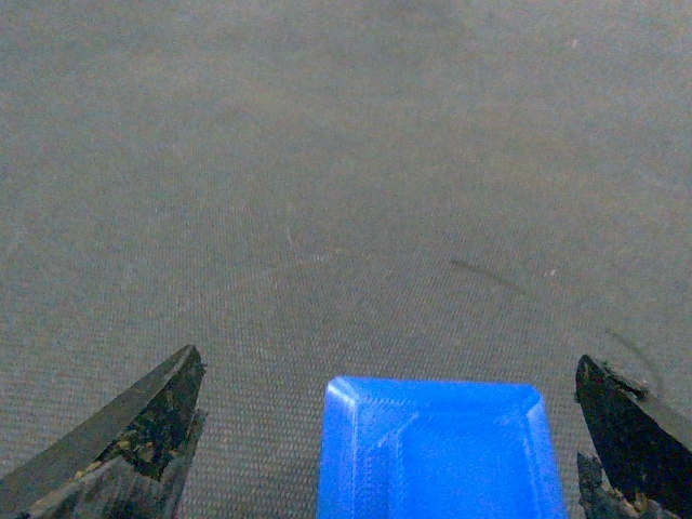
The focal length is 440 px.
Question: distance from camera to pixel (520, 37) (inches)? Round it. Say it as you would aloud.
Answer: Fourteen inches

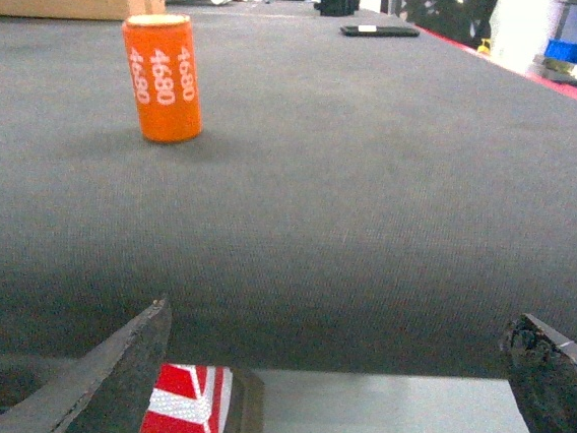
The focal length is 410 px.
Question: distance from camera to pixel (490, 112) (inches)? Round it. Say it as you would aloud.
Answer: Sixteen inches

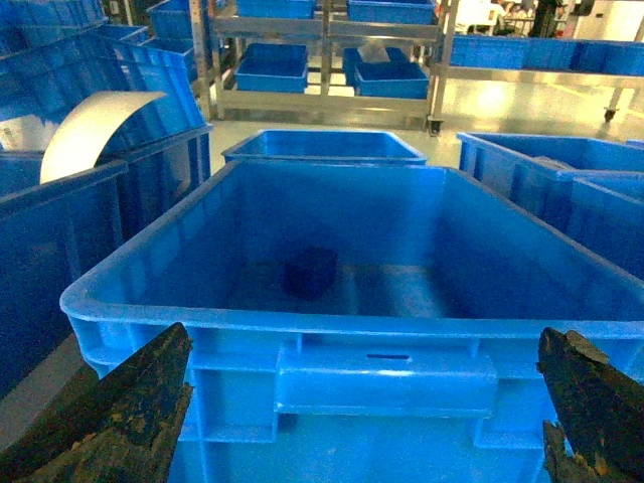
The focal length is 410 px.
Question: distance from camera to pixel (340, 446) (inches)? Round it. Say it as you would aloud.
Answer: Nine inches

